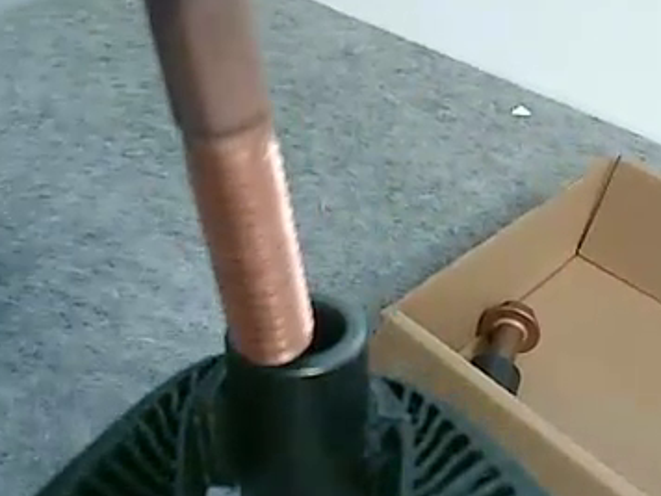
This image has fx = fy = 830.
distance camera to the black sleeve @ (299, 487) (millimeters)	112
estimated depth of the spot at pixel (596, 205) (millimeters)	341
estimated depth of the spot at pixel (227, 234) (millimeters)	91
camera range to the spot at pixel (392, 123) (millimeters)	428
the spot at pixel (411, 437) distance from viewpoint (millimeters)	108
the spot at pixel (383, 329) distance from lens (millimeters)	236
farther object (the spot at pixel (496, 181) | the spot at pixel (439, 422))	spot at pixel (496, 181)
